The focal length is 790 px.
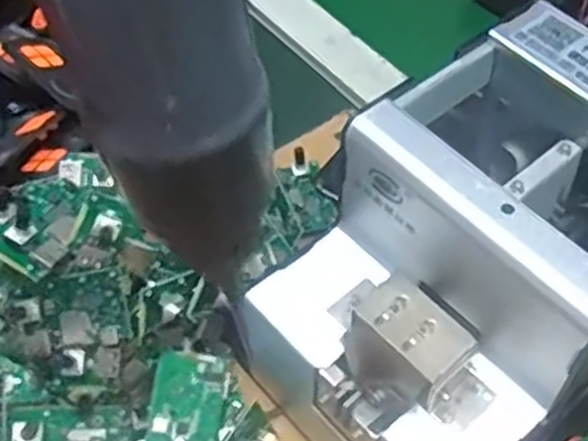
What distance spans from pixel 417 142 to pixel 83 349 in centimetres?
17.5

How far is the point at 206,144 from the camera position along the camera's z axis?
138 mm

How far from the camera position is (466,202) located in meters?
0.279

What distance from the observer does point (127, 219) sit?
1.211ft

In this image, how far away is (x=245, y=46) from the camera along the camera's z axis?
5.14 inches

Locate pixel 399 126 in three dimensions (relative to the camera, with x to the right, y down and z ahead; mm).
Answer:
(41, -36, 302)

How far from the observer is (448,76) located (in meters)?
0.329

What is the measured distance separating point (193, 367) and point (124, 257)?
60 millimetres

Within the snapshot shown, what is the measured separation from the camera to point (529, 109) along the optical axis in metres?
0.359

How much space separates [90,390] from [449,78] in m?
0.208

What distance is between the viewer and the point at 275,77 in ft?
2.066

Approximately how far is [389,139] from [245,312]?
126 mm

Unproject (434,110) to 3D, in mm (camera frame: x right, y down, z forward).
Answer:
(61, -47, 337)

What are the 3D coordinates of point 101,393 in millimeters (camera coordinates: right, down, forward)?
(-84, 77, 365)

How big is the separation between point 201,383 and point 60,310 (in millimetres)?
70

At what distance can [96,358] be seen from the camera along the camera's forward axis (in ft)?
1.187

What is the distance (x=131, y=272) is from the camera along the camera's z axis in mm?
375

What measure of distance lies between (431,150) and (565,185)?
7.1 centimetres
